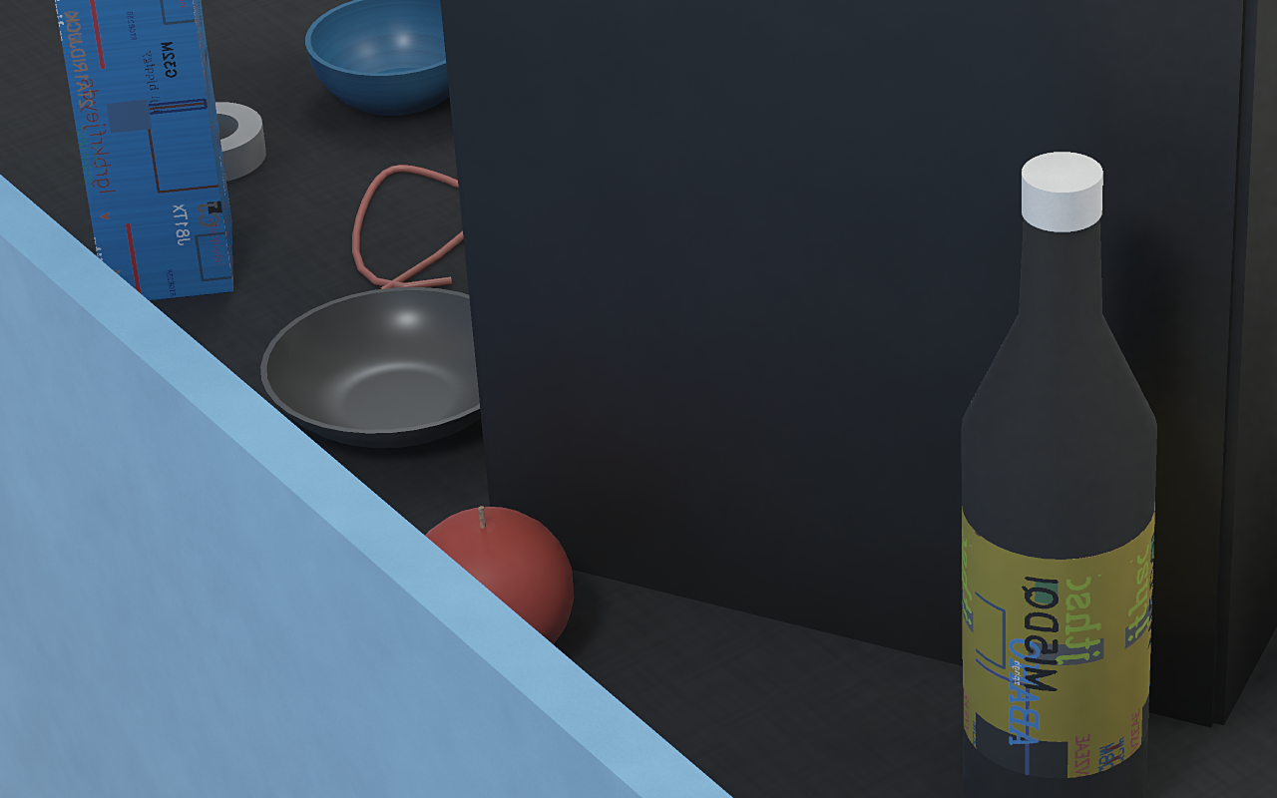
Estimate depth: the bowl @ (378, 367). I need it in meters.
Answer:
1.77 meters.
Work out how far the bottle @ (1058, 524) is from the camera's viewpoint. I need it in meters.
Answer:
1.35 meters.
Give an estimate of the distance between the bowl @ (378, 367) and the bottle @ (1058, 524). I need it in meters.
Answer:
0.51 meters.
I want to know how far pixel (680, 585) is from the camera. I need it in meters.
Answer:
1.60 meters.
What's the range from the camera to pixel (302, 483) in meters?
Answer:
1.14 meters.
